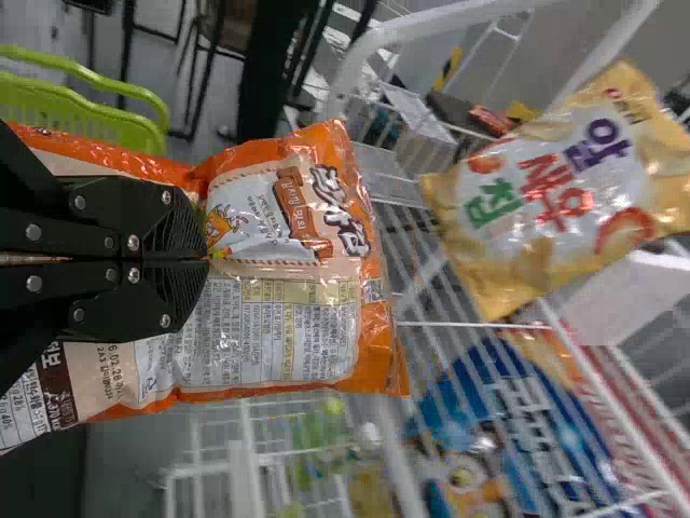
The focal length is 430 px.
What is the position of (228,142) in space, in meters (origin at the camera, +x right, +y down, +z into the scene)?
(-0.616, -0.576, 2.147)

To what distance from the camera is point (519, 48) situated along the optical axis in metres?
1.860

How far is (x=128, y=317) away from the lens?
133mm

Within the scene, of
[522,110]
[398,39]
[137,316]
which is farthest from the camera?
[522,110]

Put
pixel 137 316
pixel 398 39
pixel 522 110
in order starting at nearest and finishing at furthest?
pixel 137 316
pixel 398 39
pixel 522 110

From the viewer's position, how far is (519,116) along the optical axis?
1.954 meters

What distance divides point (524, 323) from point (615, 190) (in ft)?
0.504

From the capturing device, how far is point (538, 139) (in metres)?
0.414

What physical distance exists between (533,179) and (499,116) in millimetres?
1370

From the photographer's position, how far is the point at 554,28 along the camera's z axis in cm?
176.8

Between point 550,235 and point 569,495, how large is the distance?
0.223 m

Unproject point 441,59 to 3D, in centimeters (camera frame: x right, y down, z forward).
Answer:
(55.2, -118.8, 254.8)

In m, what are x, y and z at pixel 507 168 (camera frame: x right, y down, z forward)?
(0.155, -0.086, 0.417)

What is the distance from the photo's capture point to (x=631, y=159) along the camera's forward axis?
0.374 m

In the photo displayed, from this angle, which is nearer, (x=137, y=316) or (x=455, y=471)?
(x=137, y=316)

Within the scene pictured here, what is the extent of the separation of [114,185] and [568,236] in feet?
1.210

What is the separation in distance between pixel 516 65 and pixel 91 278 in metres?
2.142

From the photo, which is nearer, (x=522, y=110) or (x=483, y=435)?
(x=483, y=435)

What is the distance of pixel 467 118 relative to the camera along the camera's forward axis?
59.89 inches

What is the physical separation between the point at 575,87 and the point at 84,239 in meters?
0.482

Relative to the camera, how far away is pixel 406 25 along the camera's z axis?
0.345 m

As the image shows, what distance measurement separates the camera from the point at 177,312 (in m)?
0.159

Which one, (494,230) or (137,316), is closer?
(137,316)
